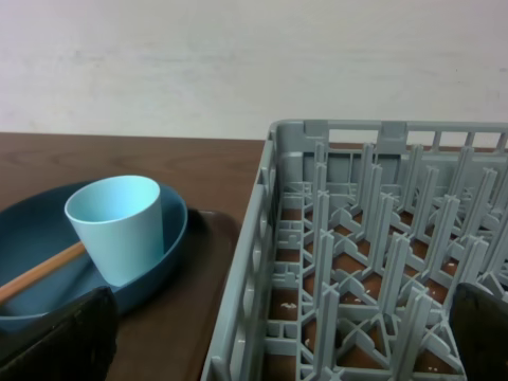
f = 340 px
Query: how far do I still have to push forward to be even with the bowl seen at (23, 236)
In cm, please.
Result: About 21.5 centimetres.
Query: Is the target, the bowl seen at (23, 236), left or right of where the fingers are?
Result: Pretty sure it's left.
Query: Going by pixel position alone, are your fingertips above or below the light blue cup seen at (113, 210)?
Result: The fingertips appear below the light blue cup seen at (113, 210) in the 2D image.
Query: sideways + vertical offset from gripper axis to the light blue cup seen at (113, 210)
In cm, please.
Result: To center the light blue cup seen at (113, 210) on the tool axis, the gripper moves 14.9 centimetres to the left and 7.5 centimetres down.
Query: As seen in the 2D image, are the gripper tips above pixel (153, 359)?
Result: Yes.
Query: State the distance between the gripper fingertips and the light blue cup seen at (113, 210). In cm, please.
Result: The light blue cup seen at (113, 210) is 26.1 centimetres away.
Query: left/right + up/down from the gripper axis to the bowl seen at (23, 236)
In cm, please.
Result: The alignment correction needed for the bowl seen at (23, 236) in the gripper's frame is 25.3 centimetres to the left and 11.3 centimetres down.
